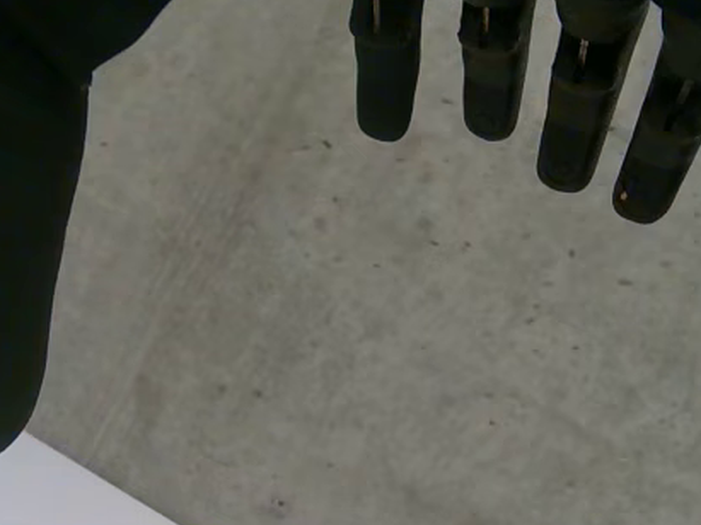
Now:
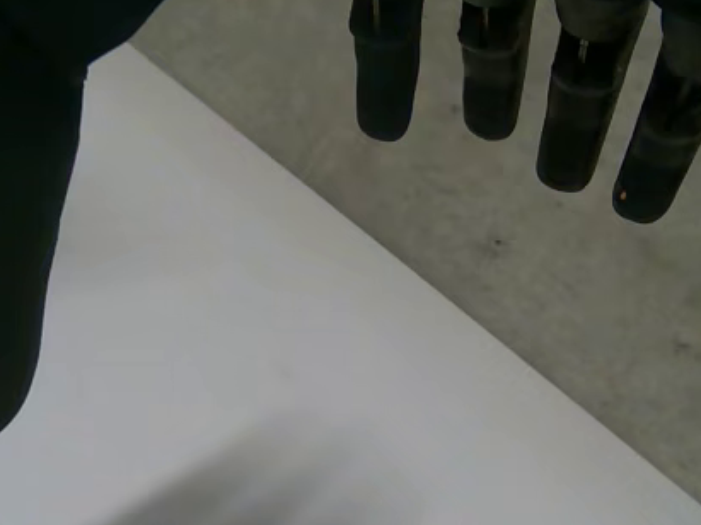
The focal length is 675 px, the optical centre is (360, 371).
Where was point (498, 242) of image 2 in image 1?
[282, 503]
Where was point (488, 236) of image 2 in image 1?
[272, 498]
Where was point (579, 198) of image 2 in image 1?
[346, 457]
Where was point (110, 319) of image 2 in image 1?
out of view
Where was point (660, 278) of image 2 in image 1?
[430, 519]
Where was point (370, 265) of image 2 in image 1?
out of view
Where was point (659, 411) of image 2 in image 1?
out of view
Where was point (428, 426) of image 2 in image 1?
out of view
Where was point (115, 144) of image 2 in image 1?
out of view
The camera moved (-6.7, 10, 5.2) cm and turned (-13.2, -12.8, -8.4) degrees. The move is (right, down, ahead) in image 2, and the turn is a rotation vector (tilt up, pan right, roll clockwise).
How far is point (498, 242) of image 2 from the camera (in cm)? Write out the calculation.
Same point in image 1: (282, 503)
Lens distortion: small
Corrected for the turn = (282, 503) rotated by (13.2, 12.8, 8.4) degrees = (427, 344)
Disparity in y = 344 - 242 = 102 px
Pixels from centre = 344 - 371 = -27 px
Depth = (focal length · move down - pixels from centre · move ahead) / disparity = (675 · 10 - (-27) · 5.2) / 102 = (6750 - (-140.4)) / 102 = 6890.4 / 102 = 67.6 cm
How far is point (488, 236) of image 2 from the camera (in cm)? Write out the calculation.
Same point in image 1: (272, 498)
Lens distortion: small
Corrected for the turn = (272, 498) rotated by (13.2, 12.8, 8.4) degrees = (418, 338)
Disparity in y = 338 - 236 = 102 px
Pixels from centre = 338 - 371 = -33 px
Depth = (focal length · move down - pixels from centre · move ahead) / disparity = (675 · 10 - (-33) · 5.2) / 102 = (6750 - (-171.6)) / 102 = 6921.6 / 102 = 67.9 cm
